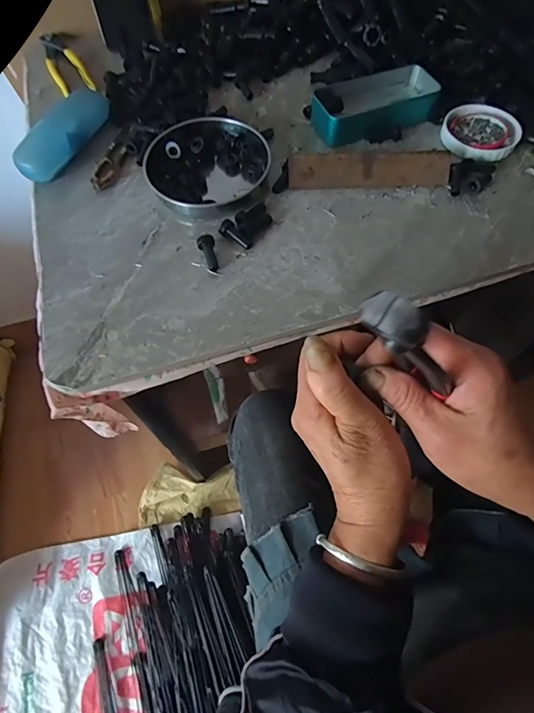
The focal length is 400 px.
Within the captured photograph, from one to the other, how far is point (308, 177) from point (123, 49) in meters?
0.400

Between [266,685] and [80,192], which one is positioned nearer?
[266,685]

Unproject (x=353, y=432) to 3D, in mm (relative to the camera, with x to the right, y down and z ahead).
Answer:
(50, 44, 235)

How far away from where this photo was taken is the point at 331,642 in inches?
8.75

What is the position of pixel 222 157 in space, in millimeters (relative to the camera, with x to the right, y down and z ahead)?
(-54, -239, 486)

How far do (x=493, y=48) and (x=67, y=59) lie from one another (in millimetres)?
616

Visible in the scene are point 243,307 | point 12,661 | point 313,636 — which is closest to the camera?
point 313,636

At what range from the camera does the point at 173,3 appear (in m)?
0.650

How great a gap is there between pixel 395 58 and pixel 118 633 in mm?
1235

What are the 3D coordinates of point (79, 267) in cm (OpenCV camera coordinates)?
(-19.7, -9.3, 42.4)

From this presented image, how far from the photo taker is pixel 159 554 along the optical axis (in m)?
0.982

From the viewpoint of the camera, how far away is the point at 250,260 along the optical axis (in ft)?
1.386

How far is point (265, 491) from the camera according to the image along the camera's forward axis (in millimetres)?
465

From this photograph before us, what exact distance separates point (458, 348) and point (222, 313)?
0.230 meters

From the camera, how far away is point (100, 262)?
16.83 inches

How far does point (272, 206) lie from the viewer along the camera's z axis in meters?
0.457

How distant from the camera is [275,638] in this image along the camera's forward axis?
253mm

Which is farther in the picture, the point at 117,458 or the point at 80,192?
the point at 117,458

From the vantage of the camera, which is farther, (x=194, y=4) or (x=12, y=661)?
(x=12, y=661)

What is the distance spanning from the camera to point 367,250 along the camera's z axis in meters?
0.425

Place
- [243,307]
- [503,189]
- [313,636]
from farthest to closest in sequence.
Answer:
1. [503,189]
2. [243,307]
3. [313,636]

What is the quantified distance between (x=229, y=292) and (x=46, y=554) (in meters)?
0.981

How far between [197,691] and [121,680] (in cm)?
19.3
